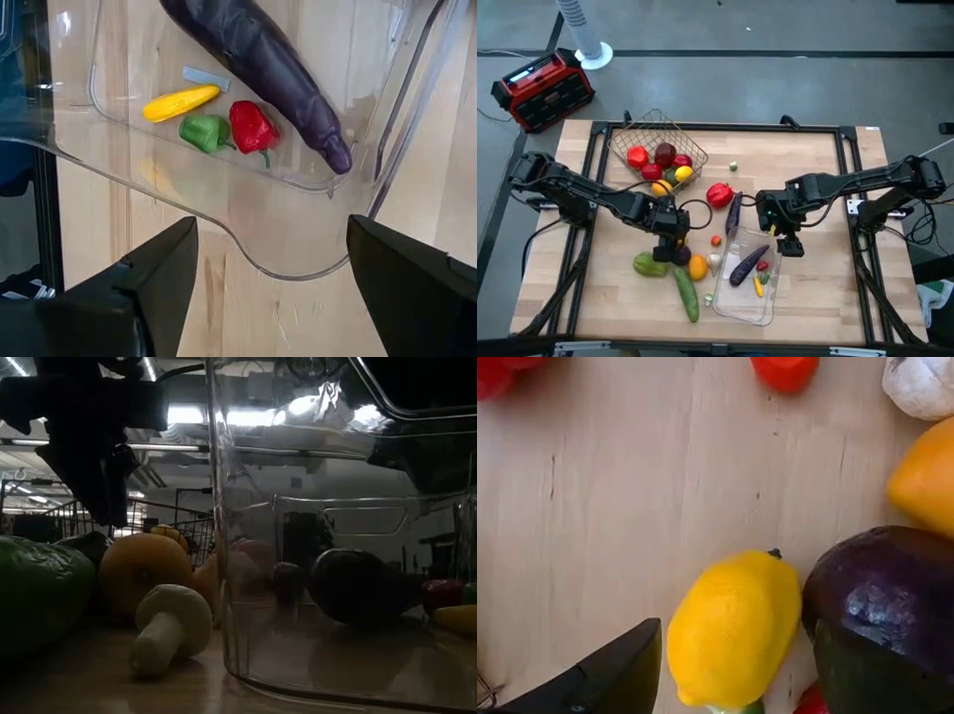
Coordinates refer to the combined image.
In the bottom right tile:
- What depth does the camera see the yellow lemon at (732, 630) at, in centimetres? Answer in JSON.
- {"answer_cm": 13.6}
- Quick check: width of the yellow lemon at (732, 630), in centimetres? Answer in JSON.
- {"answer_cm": 4.4}
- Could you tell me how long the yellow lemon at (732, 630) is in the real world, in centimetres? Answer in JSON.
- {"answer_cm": 6.7}
